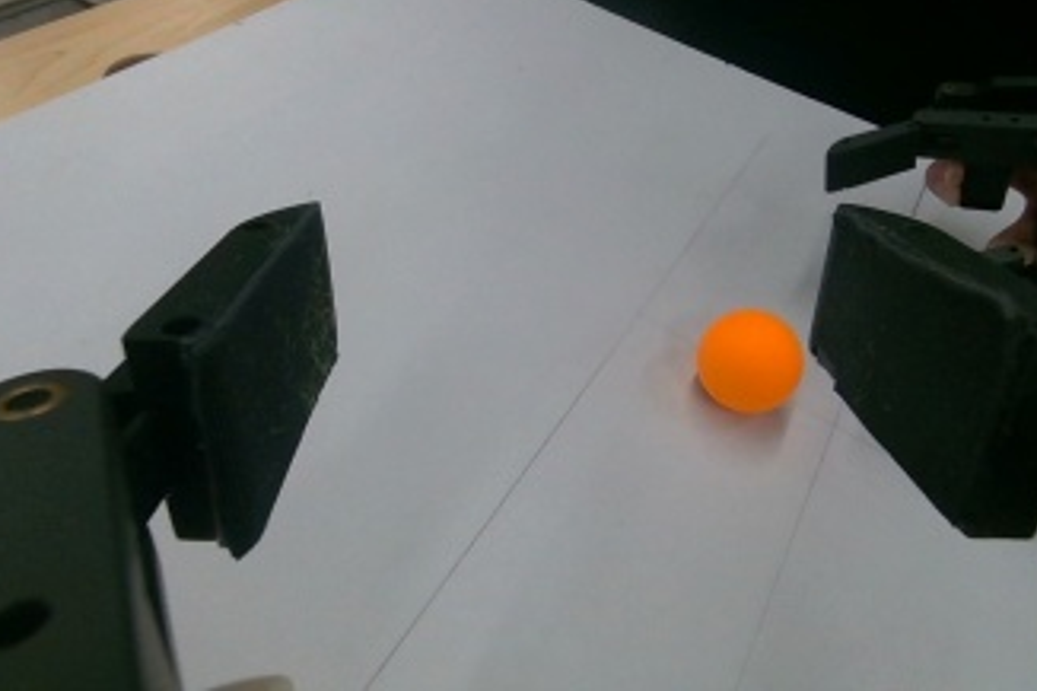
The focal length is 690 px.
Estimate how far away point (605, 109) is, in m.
0.414
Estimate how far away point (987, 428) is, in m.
0.077
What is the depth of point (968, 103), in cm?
30.4
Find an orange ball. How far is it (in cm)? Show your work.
Pixel: (749, 358)
Endpoints: (698, 361), (803, 361)
Size in the image = 803 - 698 = 105 px
Real size ≈ 3.8 cm
Depth = focal length × real size / size in the image = 690 × 3.8 / 105 = 25.0 cm
